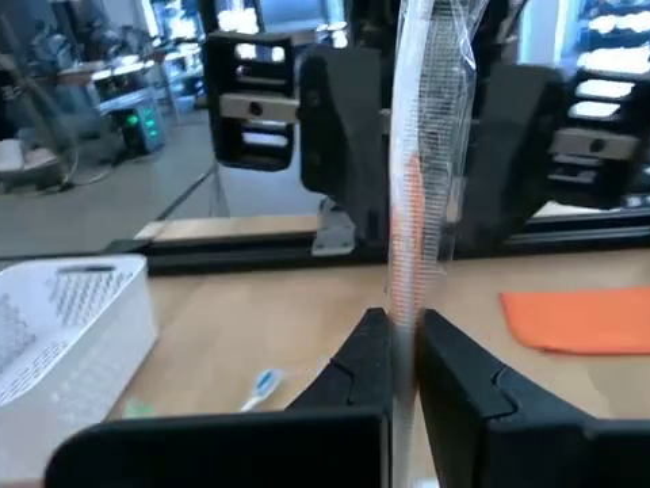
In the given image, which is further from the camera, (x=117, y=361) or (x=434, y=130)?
(x=117, y=361)

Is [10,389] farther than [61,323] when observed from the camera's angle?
No

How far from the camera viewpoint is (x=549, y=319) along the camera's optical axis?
40.8 centimetres

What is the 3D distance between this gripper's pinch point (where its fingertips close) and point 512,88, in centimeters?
9.7

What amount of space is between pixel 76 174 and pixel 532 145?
15.560ft

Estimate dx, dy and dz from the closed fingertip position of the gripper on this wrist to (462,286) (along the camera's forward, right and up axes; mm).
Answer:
(374, 135, -28)

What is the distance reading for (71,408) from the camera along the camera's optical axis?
334 mm

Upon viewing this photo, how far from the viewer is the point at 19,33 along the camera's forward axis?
3.940 meters

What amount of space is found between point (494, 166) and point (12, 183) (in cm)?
485.6

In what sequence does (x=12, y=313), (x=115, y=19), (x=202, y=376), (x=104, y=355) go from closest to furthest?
(x=104, y=355), (x=202, y=376), (x=12, y=313), (x=115, y=19)

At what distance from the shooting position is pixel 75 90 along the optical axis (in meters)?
4.387

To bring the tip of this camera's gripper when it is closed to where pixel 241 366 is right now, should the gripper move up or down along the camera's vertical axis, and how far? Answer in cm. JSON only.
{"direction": "down", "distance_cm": 9.4}

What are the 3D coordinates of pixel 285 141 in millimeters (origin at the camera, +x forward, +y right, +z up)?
(205, -18, 47)

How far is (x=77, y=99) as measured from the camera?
442.3 centimetres

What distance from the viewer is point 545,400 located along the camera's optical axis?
0.195 feet

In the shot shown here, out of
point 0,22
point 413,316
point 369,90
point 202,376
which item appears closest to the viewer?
point 413,316

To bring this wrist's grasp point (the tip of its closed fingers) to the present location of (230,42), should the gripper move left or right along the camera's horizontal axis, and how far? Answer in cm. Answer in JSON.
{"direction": "left", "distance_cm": 5.6}

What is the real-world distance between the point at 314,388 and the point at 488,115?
0.389ft

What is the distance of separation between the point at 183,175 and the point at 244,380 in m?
3.750

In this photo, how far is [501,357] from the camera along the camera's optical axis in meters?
0.378

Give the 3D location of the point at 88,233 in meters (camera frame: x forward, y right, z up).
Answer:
(3.002, -1.537, 0.066)

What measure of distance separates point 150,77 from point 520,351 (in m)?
5.271

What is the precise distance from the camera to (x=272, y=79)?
0.610 feet

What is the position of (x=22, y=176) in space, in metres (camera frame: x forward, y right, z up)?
(4.073, -2.644, 0.588)

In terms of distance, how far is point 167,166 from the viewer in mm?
4223

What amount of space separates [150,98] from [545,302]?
5.048 meters

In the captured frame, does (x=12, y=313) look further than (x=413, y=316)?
Yes
